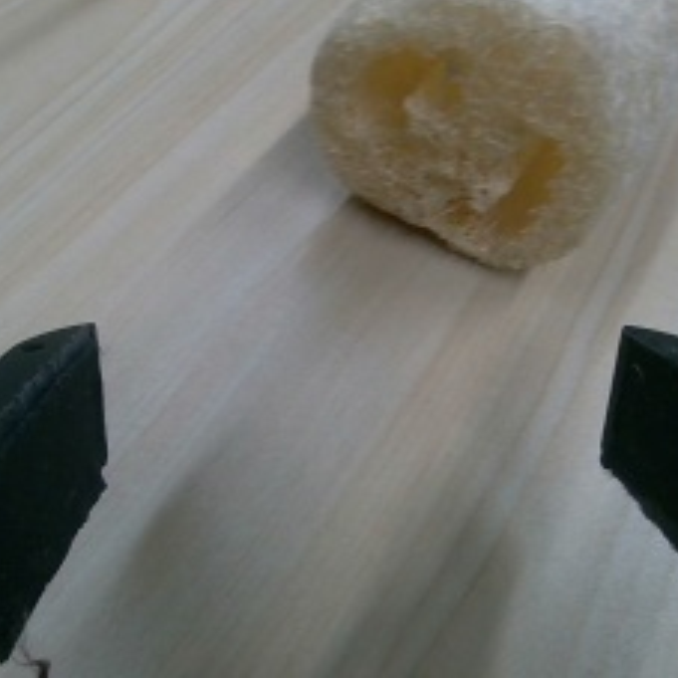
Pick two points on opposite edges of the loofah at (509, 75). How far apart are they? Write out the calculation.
Physical size ≈ 5.4 cm
Opposite edges: (354, 6), (641, 134)
Apparent size = √((641 - 354)² + (134 - 6)²) = 314 px
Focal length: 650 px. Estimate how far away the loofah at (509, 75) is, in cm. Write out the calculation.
Distance from the camera = focal length × physical size / apparent size = 650 × 5.4 / 314 = 11.2 cm
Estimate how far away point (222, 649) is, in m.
0.109
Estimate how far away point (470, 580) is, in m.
0.115
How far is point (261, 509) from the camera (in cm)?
12.1
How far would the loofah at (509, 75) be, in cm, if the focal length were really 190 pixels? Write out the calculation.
Distance from the camera = focal length × physical size / apparent size = 190 × 5.4 / 314 = 3.3 cm
